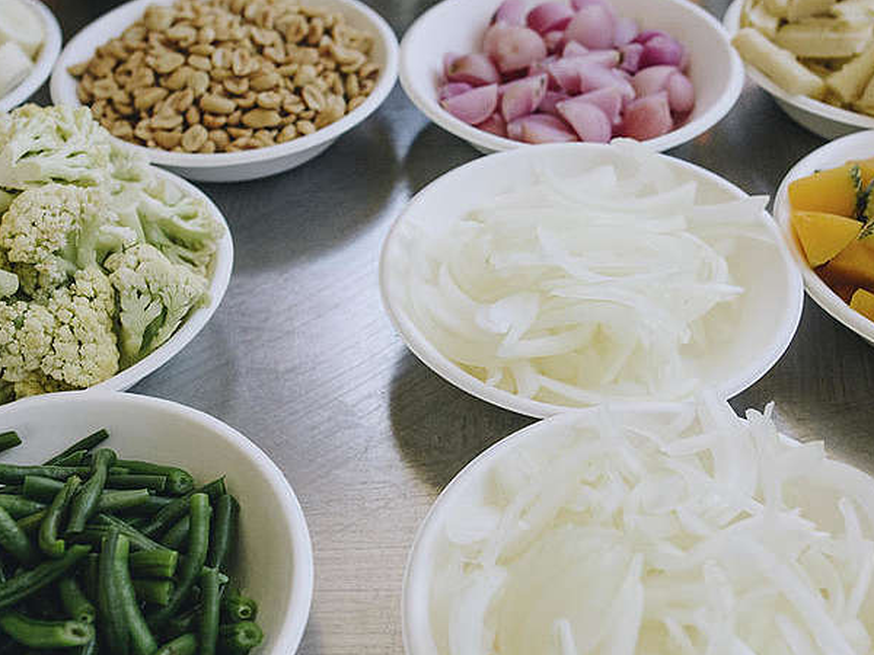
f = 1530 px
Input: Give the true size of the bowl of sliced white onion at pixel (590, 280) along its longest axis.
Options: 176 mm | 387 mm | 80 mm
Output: 176 mm
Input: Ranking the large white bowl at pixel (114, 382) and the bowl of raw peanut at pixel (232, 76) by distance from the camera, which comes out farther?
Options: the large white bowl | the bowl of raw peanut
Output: the bowl of raw peanut
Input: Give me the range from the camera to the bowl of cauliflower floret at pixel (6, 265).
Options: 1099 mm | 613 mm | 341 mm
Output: 613 mm
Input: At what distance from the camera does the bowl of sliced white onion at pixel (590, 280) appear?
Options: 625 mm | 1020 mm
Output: 625 mm
